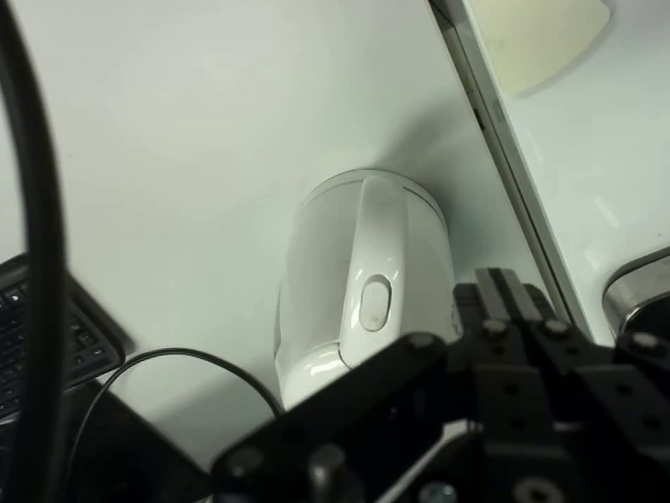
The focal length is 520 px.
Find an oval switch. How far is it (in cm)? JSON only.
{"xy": [376, 290], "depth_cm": 29.7}
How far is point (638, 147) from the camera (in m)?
0.35
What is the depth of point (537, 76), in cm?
32.0
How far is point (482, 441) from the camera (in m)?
0.09
